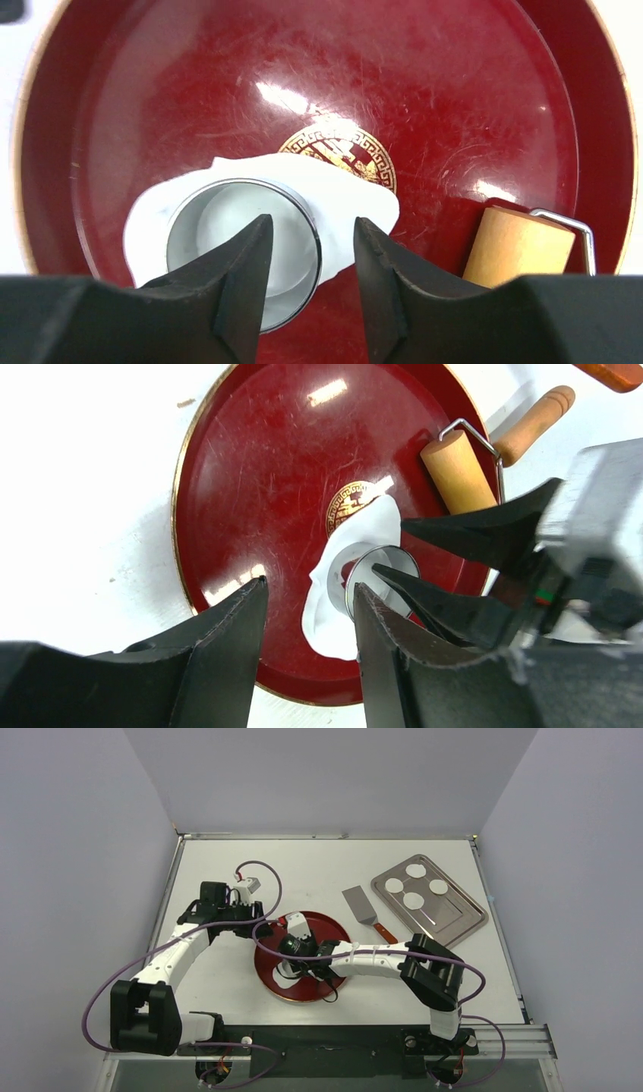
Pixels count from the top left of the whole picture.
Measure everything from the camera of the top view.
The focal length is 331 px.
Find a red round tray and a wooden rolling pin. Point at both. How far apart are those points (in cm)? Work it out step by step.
Red round tray: at (456, 90), depth ≈ 18.3 cm
Wooden rolling pin: at (515, 243), depth ≈ 15.5 cm
Difference across the image ≈ 8.2 cm
Depth difference = 18.3 - 15.5 = 2.8 cm
Total distance = √(difference across the image² + depth difference²) = √(8.2² + 2.8²) = 8.7 cm
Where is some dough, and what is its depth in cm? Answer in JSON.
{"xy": [340, 189], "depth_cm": 18.4}
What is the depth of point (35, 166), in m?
0.16
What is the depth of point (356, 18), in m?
0.18
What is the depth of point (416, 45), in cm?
18.0
